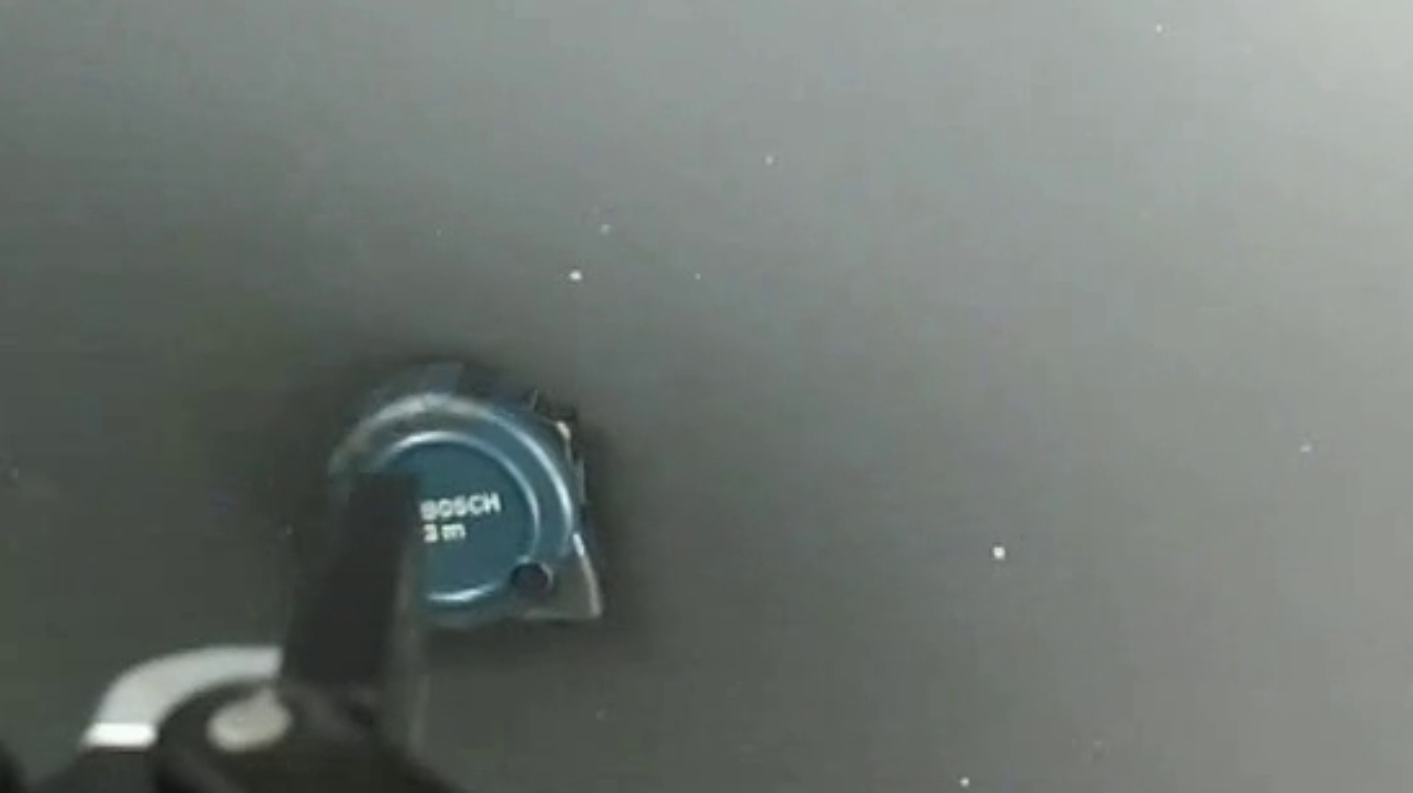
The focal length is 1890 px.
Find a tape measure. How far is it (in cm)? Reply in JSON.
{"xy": [494, 512], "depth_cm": 42.7}
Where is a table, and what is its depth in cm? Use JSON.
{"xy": [993, 47], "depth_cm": 43.4}
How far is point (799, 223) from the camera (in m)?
0.444
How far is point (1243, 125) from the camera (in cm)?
43.5
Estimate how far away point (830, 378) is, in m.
0.451
